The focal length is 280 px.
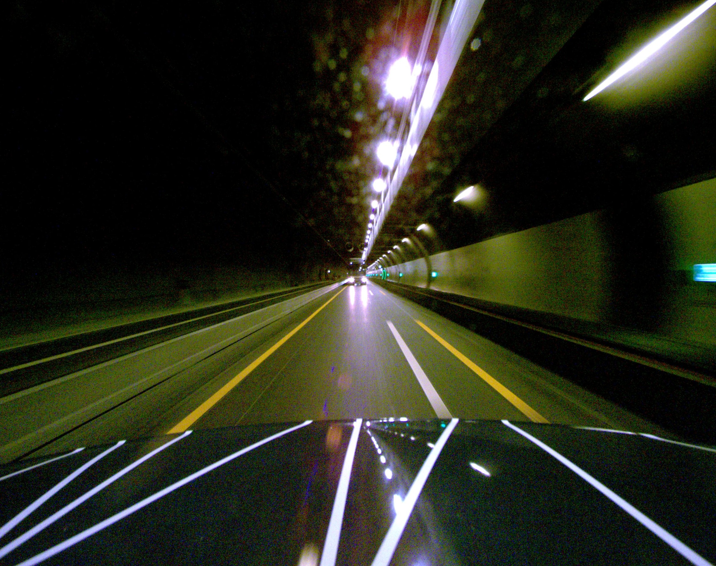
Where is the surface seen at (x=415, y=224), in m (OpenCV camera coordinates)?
(4.24, -4.27, 20.66)

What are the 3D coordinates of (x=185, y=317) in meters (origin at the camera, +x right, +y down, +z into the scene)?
(-7.70, 1.52, 12.87)

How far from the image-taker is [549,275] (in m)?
9.63

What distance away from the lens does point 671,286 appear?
19.0 feet

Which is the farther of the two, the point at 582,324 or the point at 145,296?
the point at 145,296

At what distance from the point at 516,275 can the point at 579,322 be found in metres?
3.92

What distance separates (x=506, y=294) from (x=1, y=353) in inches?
636

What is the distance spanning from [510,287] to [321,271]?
65.4m

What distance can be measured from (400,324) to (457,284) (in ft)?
36.6

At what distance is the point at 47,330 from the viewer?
929 cm

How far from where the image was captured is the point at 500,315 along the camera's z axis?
985cm

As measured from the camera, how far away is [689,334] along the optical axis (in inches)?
212

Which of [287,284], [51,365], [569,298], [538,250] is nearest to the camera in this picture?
[51,365]

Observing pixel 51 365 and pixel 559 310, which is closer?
pixel 51 365

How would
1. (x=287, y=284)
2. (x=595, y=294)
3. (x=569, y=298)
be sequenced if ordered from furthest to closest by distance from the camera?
(x=287, y=284) > (x=569, y=298) > (x=595, y=294)

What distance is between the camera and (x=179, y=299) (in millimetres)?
16051

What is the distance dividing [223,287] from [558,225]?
2066 cm

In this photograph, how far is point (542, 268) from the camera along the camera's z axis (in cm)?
998

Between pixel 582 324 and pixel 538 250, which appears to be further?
pixel 538 250

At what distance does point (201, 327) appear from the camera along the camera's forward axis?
32.8 ft

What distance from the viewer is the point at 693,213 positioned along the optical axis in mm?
5233

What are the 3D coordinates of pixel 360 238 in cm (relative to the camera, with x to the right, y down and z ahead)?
(59, -802, 5101)

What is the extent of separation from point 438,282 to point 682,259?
58.9 feet
